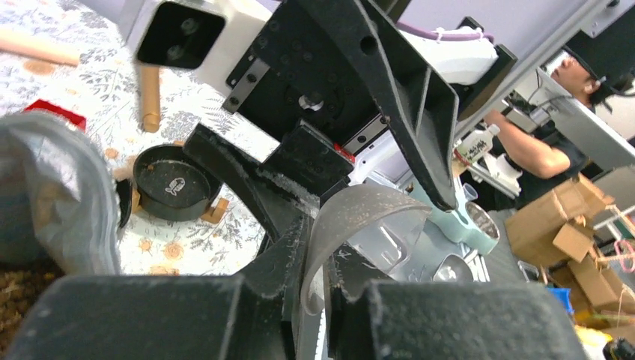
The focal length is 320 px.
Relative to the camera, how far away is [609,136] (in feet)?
2.616

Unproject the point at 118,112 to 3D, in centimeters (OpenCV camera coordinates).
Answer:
(-36.0, -12.8, 57.4)

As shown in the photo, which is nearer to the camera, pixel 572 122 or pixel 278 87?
pixel 278 87

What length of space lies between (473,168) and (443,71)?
97.8 cm

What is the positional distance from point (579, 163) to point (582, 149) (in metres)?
0.277

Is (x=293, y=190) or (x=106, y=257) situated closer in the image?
(x=106, y=257)

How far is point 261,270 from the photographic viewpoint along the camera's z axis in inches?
3.30

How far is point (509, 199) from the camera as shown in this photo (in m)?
1.371

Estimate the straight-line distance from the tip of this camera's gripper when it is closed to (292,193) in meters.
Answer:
0.073

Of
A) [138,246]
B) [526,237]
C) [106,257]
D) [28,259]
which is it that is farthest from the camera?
[526,237]

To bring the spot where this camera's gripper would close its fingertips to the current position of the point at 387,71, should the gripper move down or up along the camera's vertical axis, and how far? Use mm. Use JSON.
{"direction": "up", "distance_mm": 68}

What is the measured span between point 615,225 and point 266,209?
14.167 ft

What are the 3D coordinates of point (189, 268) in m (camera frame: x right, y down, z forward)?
(-0.185, 0.122, 0.460)

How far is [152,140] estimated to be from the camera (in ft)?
1.876

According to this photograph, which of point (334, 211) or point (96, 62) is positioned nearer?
point (334, 211)

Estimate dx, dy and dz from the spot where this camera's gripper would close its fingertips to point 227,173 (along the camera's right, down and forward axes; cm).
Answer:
(-5.6, -2.5, 5.5)

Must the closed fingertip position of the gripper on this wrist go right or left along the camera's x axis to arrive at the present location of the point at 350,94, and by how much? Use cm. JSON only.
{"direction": "right", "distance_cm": 2.1}

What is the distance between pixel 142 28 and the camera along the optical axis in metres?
0.159

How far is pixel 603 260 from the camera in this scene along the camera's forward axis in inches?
111.88

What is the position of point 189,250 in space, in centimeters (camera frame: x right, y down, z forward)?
(-19.2, 9.9, 47.7)

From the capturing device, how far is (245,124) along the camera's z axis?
74.2 centimetres

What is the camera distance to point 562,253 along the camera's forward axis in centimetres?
275.4

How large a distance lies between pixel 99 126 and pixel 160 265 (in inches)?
10.66

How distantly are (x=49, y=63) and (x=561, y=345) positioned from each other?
2.509ft

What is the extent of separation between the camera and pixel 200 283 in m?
0.034

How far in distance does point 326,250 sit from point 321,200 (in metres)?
0.138

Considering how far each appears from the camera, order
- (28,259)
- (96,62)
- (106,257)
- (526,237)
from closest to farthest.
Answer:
(106,257), (28,259), (96,62), (526,237)
